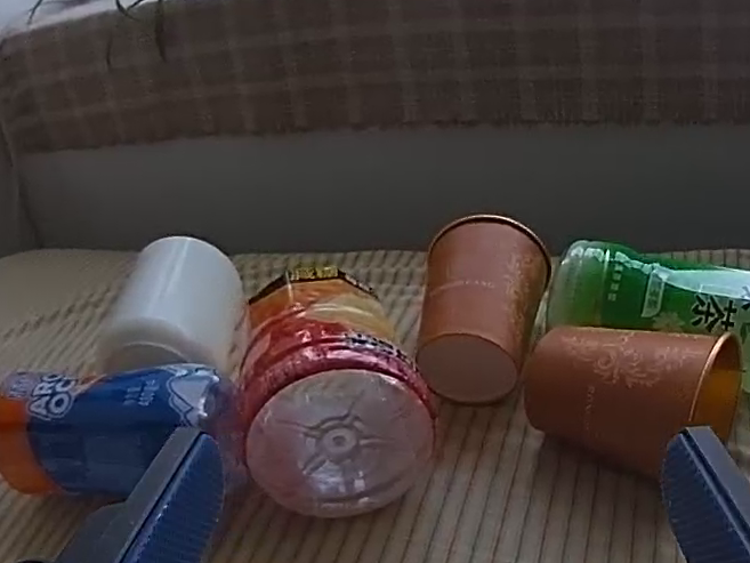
- Starting a slow upward pan at the bottom of the picture, which would a viewer see before the other: the green bottle located at 612,286 or the cup located at 618,394?
- The cup
- If the cup located at 618,394 were dragged vertically to the bottom of the photo, would the bottom-left quarter contain it?
- No
